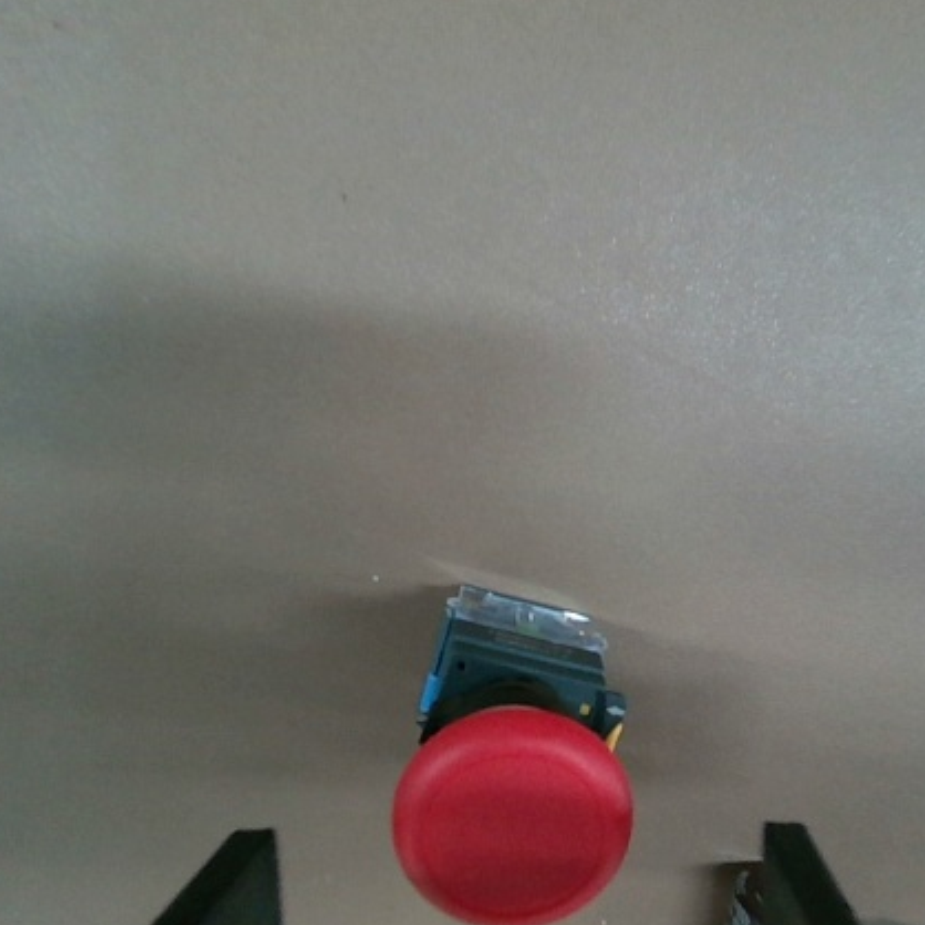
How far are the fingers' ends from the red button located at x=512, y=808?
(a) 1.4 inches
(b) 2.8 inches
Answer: (a)
